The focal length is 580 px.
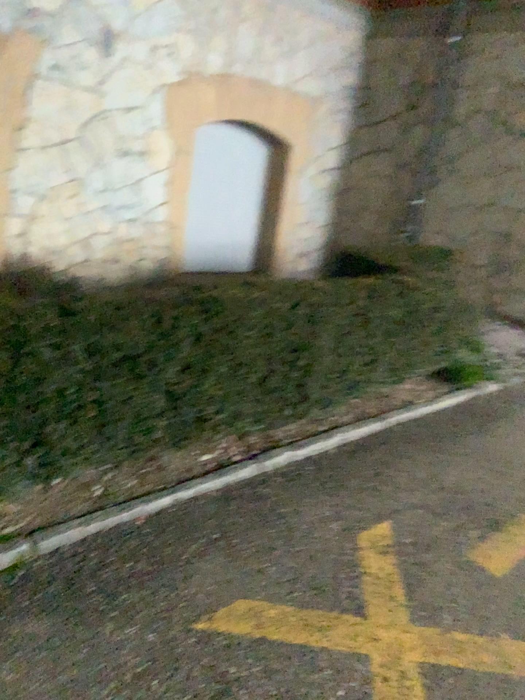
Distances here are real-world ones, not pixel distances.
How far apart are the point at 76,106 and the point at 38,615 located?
411cm

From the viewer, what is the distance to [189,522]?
2.26m

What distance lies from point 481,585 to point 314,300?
1362 mm

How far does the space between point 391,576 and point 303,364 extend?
100 cm

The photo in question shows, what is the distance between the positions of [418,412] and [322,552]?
158 cm

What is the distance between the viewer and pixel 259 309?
8.34 feet

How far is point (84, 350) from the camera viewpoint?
2.00 meters

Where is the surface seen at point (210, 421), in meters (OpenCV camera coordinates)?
(-0.21, 0.33, 2.43)

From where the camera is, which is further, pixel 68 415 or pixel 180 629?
pixel 68 415

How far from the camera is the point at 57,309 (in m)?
2.05

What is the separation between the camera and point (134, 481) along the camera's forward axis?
95.0 inches

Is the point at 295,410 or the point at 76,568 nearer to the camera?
the point at 76,568

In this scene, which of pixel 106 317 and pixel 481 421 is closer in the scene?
pixel 106 317

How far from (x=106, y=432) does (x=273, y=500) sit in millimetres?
806

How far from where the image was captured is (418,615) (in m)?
1.97

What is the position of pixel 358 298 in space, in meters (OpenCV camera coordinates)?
(0.49, -0.22, 2.93)

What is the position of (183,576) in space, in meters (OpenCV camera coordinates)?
(-0.27, 0.81, 1.99)

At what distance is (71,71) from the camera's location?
182 inches

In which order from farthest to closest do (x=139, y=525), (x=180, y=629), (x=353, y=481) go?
(x=353, y=481)
(x=139, y=525)
(x=180, y=629)

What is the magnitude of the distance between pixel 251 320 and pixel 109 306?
630 mm

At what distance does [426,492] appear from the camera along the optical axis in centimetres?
274

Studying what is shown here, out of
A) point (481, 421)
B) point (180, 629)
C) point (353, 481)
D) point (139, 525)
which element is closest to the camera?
point (180, 629)

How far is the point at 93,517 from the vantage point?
2182 millimetres
